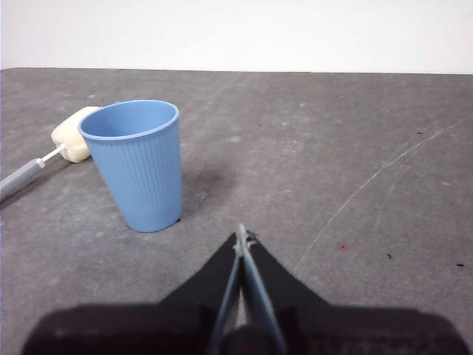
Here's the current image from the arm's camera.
Tip to tip, the cup near x=137, y=165 measures about 4.8 in.
The cup near x=137, y=165 is approximately 2.7 in in width.
The range from the camera to the cup near x=137, y=165 is 10.6 in.
